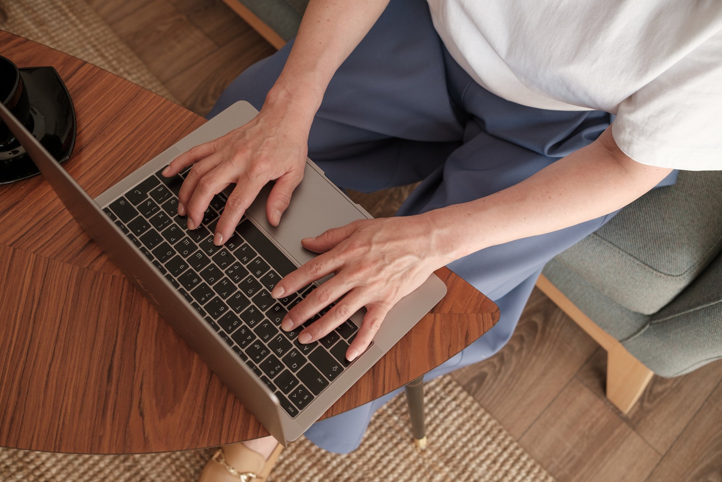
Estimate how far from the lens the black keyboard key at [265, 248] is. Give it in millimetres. 707
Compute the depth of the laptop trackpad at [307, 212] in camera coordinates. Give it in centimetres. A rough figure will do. 73
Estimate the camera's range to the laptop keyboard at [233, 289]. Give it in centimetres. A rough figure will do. 68
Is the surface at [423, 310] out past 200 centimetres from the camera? No.
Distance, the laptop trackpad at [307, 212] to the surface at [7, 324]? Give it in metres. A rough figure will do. 0.31
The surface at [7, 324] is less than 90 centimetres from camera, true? Yes.
